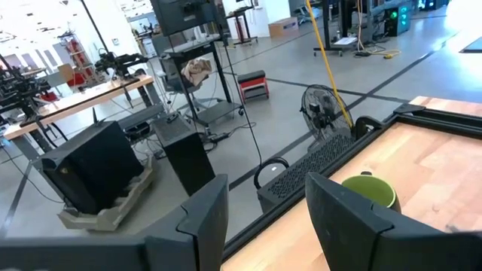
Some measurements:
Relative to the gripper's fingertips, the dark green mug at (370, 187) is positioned 20.4 centimeters to the right, 16.2 centimeters down and 25.9 centimeters forward.
